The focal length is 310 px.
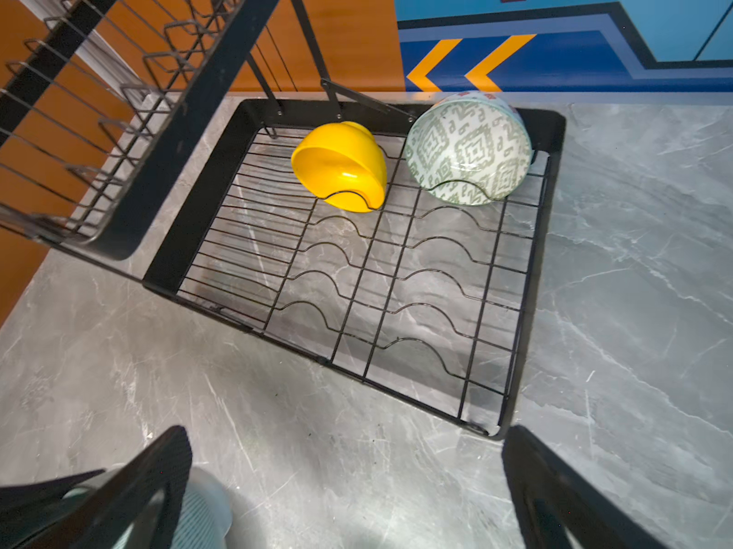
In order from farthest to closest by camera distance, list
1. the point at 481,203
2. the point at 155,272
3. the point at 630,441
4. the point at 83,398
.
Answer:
the point at 83,398 → the point at 155,272 → the point at 481,203 → the point at 630,441

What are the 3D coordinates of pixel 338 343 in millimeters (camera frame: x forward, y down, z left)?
(342, 70, 32)

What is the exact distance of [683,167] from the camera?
324 millimetres

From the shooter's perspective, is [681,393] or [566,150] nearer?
[681,393]

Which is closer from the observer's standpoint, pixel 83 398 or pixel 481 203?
pixel 481 203

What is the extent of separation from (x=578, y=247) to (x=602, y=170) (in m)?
0.09

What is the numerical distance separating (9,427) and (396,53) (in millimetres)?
744

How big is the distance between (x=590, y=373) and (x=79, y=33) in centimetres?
50.6

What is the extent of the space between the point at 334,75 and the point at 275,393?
453 millimetres

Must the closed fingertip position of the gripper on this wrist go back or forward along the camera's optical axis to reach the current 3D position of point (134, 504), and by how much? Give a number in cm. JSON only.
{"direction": "back", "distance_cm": 2.8}

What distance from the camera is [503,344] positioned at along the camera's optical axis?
306 mm

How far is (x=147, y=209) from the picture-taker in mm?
141

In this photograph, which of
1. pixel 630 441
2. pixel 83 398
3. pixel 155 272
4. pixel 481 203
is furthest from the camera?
pixel 83 398

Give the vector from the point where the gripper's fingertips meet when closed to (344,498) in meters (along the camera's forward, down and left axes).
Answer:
(0.200, 0.150, 0.015)

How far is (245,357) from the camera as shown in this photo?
0.37m

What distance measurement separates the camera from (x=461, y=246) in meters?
0.32

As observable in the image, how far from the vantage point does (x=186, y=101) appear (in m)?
0.15

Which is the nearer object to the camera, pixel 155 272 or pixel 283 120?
pixel 155 272

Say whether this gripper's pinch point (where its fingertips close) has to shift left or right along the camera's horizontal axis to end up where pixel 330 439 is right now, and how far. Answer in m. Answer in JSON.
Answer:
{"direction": "left", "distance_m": 0.031}

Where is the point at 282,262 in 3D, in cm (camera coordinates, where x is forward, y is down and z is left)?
(39.7, -1.6, 11.0)

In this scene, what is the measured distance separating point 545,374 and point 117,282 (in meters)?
0.58

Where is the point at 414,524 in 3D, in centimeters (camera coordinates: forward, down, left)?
(27.7, 20.4, -4.1)

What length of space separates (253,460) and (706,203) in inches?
19.98

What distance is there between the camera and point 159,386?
38.4 cm

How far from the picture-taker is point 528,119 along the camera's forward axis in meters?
0.32

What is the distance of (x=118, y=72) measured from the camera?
0.61m

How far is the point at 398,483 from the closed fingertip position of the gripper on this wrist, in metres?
0.24
